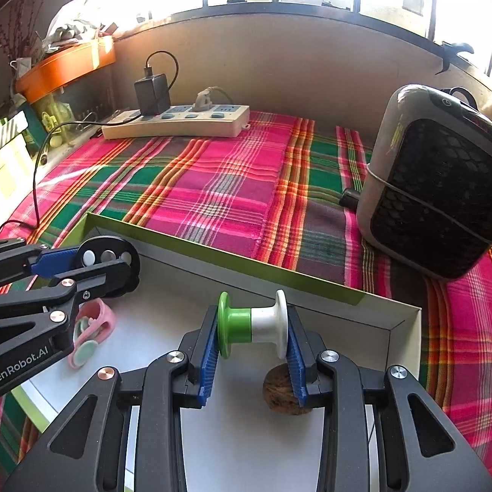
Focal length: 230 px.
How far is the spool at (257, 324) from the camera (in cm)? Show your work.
Real span ≈ 3.0 cm
Endpoints: (217, 324), (288, 324)
Span in the image = 288 - 217 = 71 px
Depth = focal length * real span / span in the image = 230 * 3.0 / 71 = 9.7 cm
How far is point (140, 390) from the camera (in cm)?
6.2
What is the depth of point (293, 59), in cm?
29.3
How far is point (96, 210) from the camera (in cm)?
20.3
